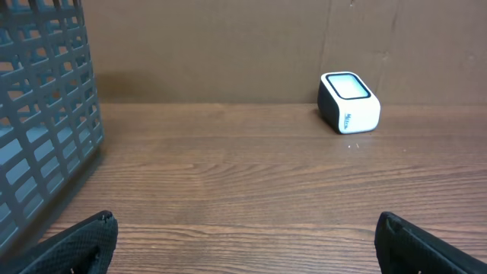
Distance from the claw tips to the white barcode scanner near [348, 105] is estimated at 42 centimetres.
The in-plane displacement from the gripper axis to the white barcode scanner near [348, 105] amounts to 20 centimetres to the right and 8 centimetres down.
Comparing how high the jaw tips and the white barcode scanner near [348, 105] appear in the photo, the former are lower.
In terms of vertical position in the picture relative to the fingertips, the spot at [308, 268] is further down.
